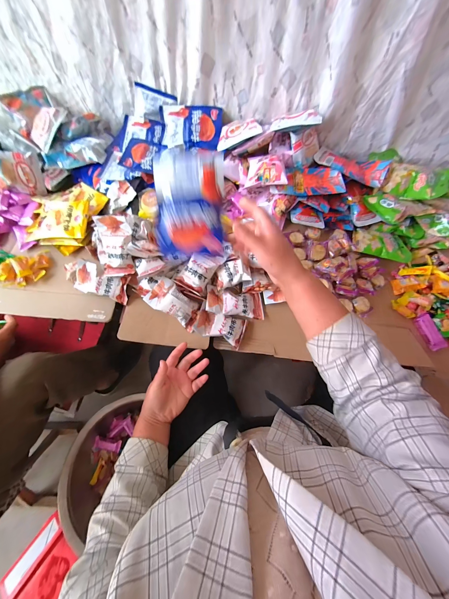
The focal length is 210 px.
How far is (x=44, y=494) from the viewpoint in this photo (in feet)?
2.554

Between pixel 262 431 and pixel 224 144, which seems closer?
pixel 262 431

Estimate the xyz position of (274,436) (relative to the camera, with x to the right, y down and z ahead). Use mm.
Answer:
(86, 235, 367)

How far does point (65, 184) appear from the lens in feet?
2.202

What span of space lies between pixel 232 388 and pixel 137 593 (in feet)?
2.333

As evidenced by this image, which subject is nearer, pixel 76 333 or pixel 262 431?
pixel 262 431

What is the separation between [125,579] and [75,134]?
0.876m

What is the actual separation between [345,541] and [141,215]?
2.037 ft

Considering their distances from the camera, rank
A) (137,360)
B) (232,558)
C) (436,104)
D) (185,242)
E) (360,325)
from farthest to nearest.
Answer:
(137,360) → (436,104) → (185,242) → (360,325) → (232,558)

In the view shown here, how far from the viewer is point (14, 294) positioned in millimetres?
558

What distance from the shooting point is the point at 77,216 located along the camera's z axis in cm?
54.3

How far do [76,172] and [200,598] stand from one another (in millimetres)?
888

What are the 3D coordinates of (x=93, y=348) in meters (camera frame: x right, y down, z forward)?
(-0.402, 0.150, 0.659)

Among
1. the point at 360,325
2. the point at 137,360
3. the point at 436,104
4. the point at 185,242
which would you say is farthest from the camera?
the point at 137,360

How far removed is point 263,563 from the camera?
0.660ft

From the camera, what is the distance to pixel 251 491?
0.859 ft

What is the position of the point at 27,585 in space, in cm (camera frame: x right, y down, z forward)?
(-56.2, 81.7, 61.1)

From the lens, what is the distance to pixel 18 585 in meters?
0.606

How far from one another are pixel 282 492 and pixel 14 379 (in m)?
0.561

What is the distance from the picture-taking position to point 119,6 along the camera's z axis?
0.462 meters

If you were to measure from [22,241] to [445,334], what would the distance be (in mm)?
1127

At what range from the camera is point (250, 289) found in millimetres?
538
